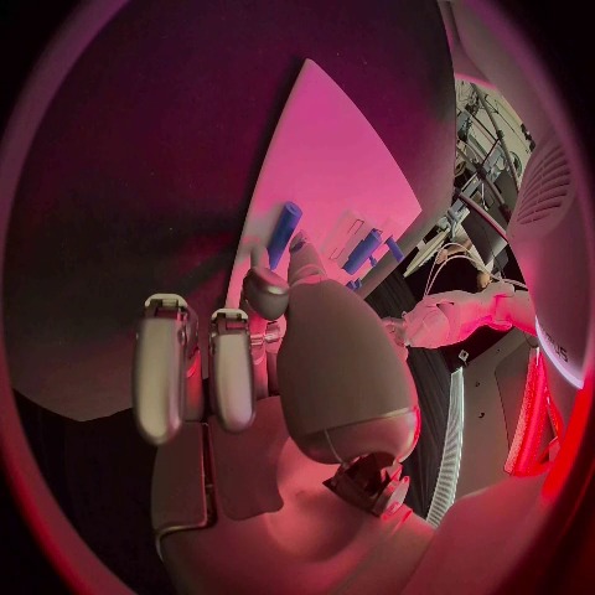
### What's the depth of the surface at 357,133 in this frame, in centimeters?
Around 9.7cm

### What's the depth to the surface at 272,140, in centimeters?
Around 7.9cm

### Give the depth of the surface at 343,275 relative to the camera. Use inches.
Around 12.3in

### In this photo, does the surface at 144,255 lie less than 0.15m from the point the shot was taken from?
Yes

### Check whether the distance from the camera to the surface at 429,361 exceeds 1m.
Yes

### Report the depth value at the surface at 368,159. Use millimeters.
Around 121mm

